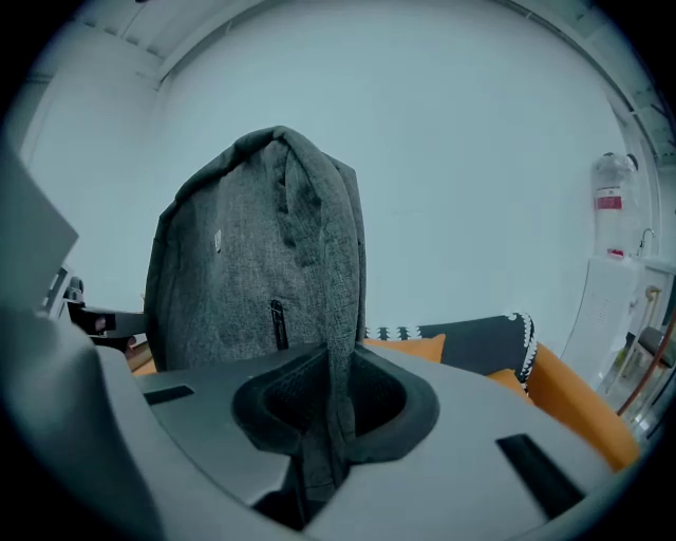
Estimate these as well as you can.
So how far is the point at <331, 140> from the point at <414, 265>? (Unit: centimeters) 47 cm
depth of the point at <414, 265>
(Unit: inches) 18 in
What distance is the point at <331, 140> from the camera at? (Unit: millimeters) 425 mm
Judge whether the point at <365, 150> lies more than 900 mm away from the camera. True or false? False
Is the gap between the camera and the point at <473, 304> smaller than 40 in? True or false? True
